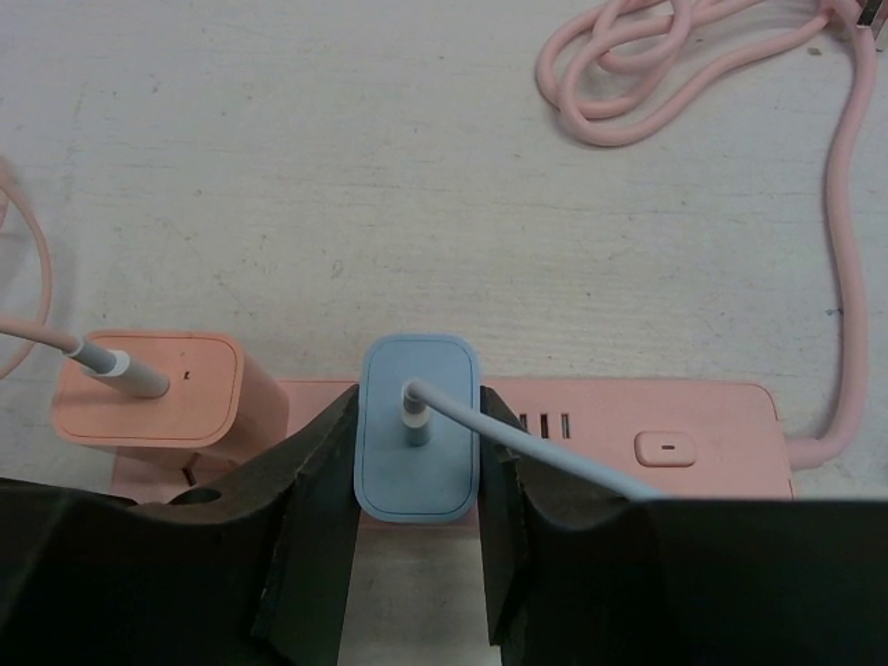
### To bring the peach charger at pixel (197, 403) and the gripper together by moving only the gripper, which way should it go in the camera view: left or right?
left

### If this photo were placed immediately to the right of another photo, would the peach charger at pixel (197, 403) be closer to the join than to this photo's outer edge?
yes

